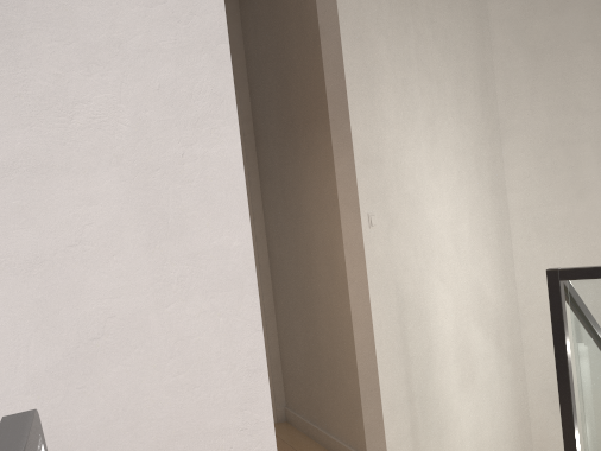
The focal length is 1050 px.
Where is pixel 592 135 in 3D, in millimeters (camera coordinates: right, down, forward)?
(1959, -602, 7336)

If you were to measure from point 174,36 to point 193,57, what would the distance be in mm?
52

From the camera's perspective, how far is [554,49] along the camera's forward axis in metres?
7.26

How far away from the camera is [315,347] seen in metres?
5.93

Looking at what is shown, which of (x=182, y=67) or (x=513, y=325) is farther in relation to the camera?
(x=513, y=325)

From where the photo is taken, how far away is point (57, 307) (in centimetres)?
186

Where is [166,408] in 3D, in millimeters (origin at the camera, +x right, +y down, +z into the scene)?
(-246, 338, 1917)

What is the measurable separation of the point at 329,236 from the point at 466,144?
151cm

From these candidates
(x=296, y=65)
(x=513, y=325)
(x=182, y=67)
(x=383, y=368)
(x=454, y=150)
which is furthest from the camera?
(x=513, y=325)

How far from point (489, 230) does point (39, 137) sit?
206 inches

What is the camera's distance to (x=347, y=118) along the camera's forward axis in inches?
204

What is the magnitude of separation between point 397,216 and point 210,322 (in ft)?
12.1

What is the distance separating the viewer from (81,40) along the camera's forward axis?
1872 millimetres

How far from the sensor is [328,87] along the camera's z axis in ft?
17.1

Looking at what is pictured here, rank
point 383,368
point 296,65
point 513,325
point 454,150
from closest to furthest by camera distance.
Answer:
1. point 383,368
2. point 296,65
3. point 454,150
4. point 513,325

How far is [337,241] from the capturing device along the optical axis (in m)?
5.32

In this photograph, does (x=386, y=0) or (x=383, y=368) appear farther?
(x=386, y=0)

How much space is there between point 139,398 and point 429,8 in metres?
4.69

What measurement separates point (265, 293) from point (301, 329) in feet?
1.96

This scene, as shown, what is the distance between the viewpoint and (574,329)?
4.57m

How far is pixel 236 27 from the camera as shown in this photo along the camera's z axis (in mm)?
6643

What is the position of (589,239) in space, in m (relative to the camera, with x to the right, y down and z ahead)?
(1.95, 0.10, 7.33)

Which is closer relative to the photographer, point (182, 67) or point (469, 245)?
point (182, 67)
